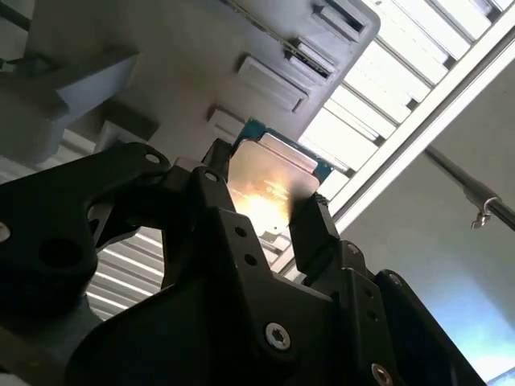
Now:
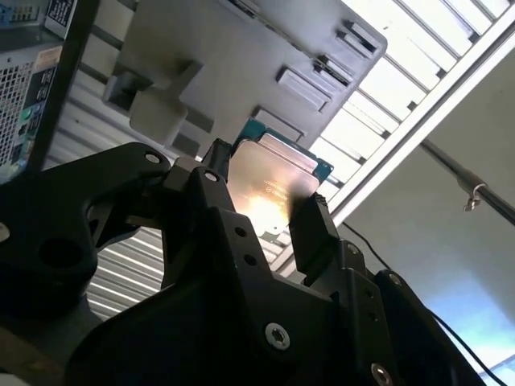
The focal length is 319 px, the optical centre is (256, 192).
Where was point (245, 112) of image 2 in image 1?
[201, 113]
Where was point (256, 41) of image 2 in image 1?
[207, 19]
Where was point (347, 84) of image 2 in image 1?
[327, 75]
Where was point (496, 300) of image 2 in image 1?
[499, 309]
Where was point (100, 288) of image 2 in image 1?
hidden
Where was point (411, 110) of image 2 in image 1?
[411, 110]
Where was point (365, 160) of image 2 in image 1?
[355, 172]
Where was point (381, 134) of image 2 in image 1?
[373, 140]
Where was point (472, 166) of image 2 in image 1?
[474, 171]
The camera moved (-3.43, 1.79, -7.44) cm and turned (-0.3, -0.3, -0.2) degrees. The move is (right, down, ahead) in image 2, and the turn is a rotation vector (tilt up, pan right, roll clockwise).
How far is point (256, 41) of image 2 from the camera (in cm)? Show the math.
Match in image 1: (207, 19)
Lens distortion: small
With the camera's turn undone = (207, 19) rotated by (0.3, 0.3, 0.2) degrees = (209, 17)
Parallax in x = 209 - 256 = -47 px
Pixels from centre = 209 - 256 = -47 px
Depth = (focal length * move right - pixels from centre * move ahead) / parallax = (319 * (-3.43) - (-47) * (-7.44)) / (-47) = (-1094.17 - 349.68) / (-47) = -1443.85 / (-47) = 30.7 cm
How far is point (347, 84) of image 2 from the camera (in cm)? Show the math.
Match in image 1: (327, 75)
Lens distortion: small
With the camera's turn undone = (327, 75) rotated by (0.3, 0.3, 0.2) degrees = (329, 73)
Parallax in x = 329 - 347 = -18 px
Pixels from centre = 329 - 256 = 73 px
Depth = (focal length * move right - pixels from centre * move ahead) / parallax = (319 * (-3.43) - 73 * (-7.44)) / (-18) = (-1094.17 - (-543.12)) / (-18) = -551.05 / (-18) = 30.6 cm
